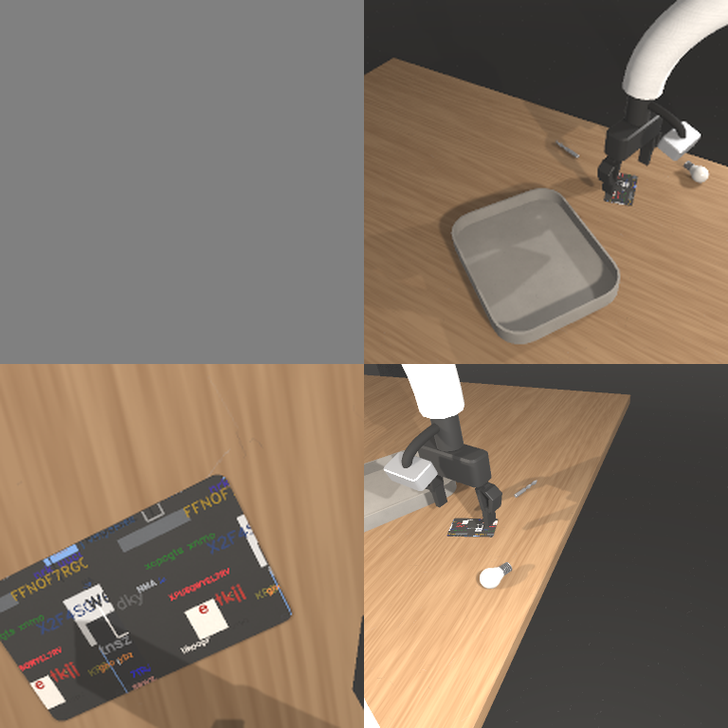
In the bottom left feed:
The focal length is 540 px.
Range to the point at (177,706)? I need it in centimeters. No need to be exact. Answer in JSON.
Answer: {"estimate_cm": 19}
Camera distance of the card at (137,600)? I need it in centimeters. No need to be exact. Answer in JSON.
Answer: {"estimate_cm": 17}
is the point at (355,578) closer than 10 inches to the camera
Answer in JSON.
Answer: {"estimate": true}
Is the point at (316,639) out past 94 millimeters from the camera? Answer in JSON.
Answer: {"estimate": true}
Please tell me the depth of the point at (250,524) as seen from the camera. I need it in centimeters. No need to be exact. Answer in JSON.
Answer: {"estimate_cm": 16}
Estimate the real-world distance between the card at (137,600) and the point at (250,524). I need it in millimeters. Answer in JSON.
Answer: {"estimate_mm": 42}
